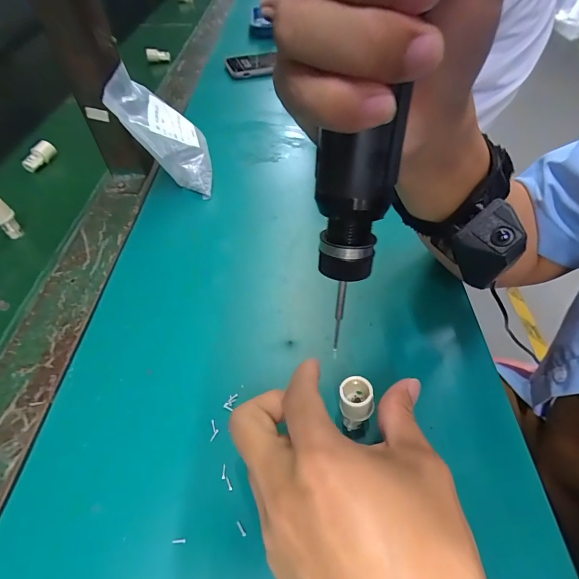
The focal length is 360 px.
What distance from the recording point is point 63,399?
242mm

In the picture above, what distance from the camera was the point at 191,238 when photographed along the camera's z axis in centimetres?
35.2

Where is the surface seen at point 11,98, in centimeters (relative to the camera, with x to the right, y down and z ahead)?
(-35.4, -24.3, 46.0)

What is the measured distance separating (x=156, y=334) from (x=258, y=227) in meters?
0.144

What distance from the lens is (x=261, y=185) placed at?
1.343 feet

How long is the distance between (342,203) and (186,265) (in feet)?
0.733

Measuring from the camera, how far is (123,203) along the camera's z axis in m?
0.378

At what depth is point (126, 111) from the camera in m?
0.344

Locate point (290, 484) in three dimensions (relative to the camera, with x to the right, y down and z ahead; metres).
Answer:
(0.000, 0.075, 0.138)

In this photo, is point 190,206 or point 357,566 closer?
point 357,566

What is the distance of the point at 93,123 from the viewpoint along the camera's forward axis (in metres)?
0.358

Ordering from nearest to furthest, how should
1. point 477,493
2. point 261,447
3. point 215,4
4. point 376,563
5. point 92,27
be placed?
point 376,563, point 261,447, point 477,493, point 92,27, point 215,4

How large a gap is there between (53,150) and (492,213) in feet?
1.606

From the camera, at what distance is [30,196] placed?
49.0cm

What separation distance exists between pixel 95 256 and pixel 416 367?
0.290 m

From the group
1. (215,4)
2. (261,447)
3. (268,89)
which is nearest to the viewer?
(261,447)

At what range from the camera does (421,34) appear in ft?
0.350

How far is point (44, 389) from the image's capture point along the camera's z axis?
245mm

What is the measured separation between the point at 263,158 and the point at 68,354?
0.999 feet

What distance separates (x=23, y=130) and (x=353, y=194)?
0.570 metres

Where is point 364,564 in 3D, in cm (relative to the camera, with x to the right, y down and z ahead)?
(2.5, 9.0, 11.8)

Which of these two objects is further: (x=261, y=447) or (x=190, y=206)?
(x=190, y=206)

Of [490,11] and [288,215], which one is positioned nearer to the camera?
[490,11]
